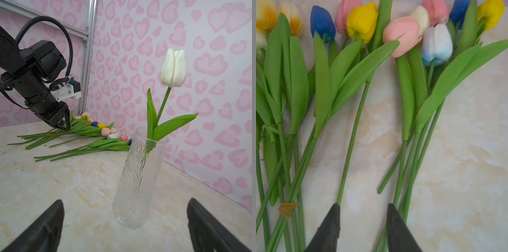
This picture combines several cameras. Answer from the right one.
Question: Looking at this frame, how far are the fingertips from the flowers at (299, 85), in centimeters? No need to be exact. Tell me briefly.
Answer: Distance is 15 centimeters.

